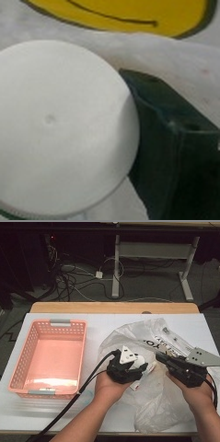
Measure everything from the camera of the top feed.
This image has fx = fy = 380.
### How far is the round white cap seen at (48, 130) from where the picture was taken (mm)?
~75 mm

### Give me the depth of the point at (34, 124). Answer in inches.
~2.9 in

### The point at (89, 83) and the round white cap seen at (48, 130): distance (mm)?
~14 mm

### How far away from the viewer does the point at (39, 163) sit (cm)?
~7.3 cm

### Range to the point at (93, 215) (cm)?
~18.1 cm

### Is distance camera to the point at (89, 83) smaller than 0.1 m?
yes

